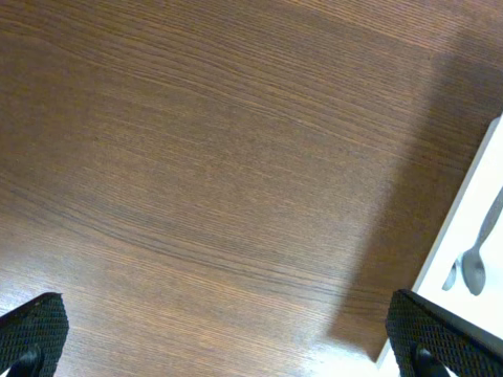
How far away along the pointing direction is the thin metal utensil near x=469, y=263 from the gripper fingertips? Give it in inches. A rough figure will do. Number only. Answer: 8
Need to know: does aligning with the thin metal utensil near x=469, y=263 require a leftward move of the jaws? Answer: No.
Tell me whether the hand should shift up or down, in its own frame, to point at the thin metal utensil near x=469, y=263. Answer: down
